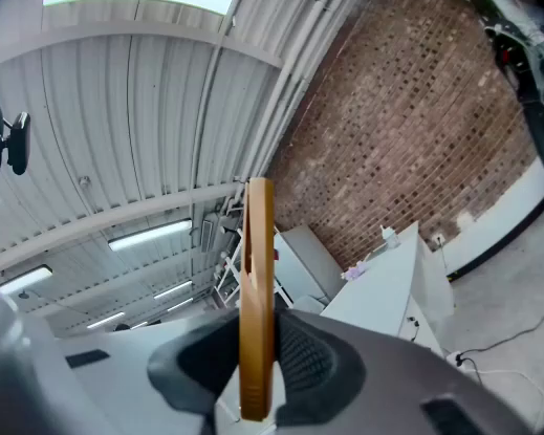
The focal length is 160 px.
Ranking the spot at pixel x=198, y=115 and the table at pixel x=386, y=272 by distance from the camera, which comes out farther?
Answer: the spot at pixel x=198, y=115
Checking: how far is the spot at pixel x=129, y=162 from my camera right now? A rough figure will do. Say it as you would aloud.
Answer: one hundred thirty-seven centimetres
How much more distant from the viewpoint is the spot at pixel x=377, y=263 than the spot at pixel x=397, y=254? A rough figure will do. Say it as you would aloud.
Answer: fifteen centimetres
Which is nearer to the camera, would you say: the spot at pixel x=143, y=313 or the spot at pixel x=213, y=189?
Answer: the spot at pixel x=213, y=189
